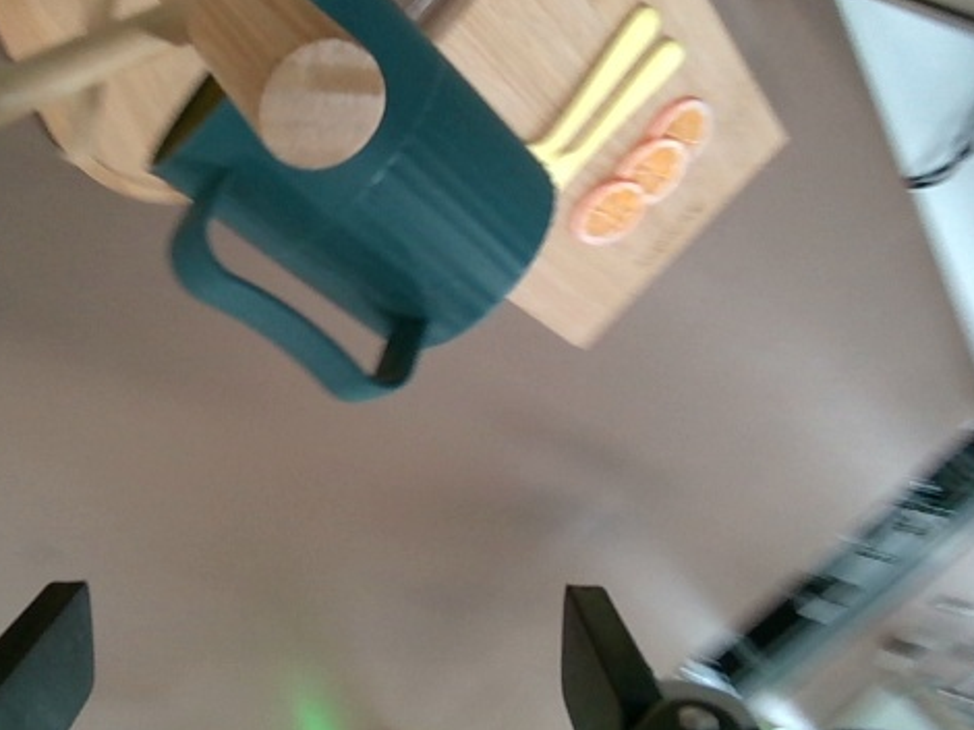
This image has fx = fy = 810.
Compute the depth of the teal cup at (x=419, y=231) in camera coordinates.
A. 21.2 centimetres
B. 13.3 centimetres
C. 8.4 centimetres
D. 5.3 centimetres

A

What lateral offset separates the teal cup at (x=419, y=231) from the gripper's fingertips?
A. 2.1 centimetres to the left
B. 2.1 centimetres to the right

B

How far must I push the gripper forward so the fingertips line up with the handle at (x=197, y=268)?
A. 2.0 centimetres
B. 4.0 centimetres

B

how far up or down should you move the gripper, in its own frame, to line up on the teal cup at (x=419, y=231)?
A. 8.3 centimetres up
B. 8.3 centimetres down

A

What direction, left or right, puts the gripper in line with the handle at (x=197, y=268)?
A. left
B. right

A

